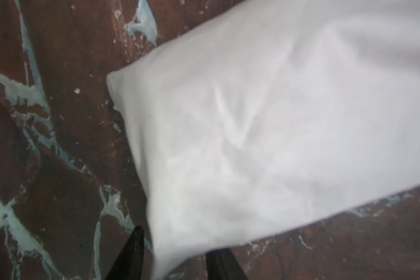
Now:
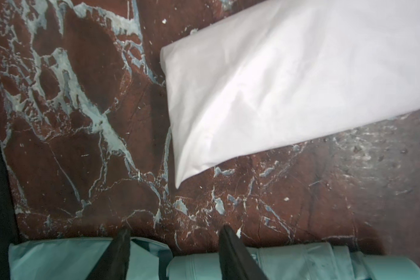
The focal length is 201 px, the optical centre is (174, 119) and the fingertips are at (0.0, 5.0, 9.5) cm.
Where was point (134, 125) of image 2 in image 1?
[50, 219]
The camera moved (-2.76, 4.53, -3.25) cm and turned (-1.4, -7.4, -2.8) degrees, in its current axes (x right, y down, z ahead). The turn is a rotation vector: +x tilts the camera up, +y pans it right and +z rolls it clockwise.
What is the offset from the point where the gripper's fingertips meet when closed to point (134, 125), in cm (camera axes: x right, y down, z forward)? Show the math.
Match in image 1: (50, 219)
Lens distortion: small
With the camera's turn undone = (50, 219) rotated by (1.4, 7.4, 2.8) degrees = (80, 201)
Parallax in y = 201 − 125 = 76 px
Pixels from centre = 201 − 119 = 82 px
Depth = (focal length × move down − pixels from centre × move ahead) ÷ parallax = (201 × 4.53 − 82 × (-3.25)) ÷ 76 = (910.53 − (-266.5)) ÷ 76 = 1177.03 ÷ 76 = 15.5 cm
Right of the camera = (x − centre x) × depth ÷ focal length = (134 − 174) × 15.5 ÷ 201 = -3.1 cm
Down from the camera = (y − centre y) × depth ÷ focal length = (125 − 119) × 15.5 ÷ 201 = 0.5 cm
From the fingertips = (right, down, depth) − fingertips = (-3.1, 0.5, 15.5) − (0.0, 5.0, 9.5) = (-3.1, -4.5, 6.0) cm
Between the fingers? no
